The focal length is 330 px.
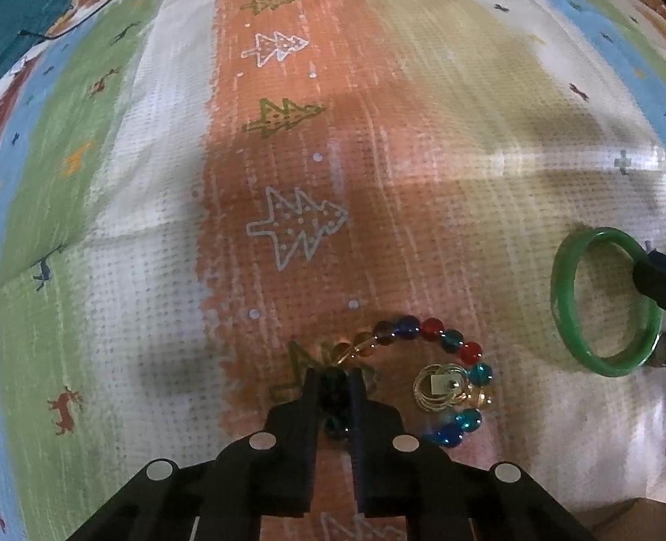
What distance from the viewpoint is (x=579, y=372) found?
11.2cm

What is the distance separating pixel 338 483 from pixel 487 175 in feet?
0.478

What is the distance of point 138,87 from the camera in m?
0.176

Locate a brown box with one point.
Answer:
(661, 532)

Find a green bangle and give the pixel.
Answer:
(570, 316)

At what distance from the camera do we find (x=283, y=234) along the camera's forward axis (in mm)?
136

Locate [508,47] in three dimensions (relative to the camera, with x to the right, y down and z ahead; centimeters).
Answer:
(11.9, -15.8, 16.7)

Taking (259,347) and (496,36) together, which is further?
(496,36)

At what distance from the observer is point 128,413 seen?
0.113 meters

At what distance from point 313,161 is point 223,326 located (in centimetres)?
8.1

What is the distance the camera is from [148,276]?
130mm

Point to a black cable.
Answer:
(104, 5)

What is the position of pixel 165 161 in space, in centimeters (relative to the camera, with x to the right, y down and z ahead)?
(-8.7, -5.8, 15.1)

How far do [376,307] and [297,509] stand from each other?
0.082 m

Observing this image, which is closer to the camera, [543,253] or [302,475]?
[302,475]

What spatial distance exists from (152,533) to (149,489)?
0.013 meters

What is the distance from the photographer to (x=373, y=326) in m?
0.125

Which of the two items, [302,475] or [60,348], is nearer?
[302,475]

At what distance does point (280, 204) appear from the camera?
0.458 ft

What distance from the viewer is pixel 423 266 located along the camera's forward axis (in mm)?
130
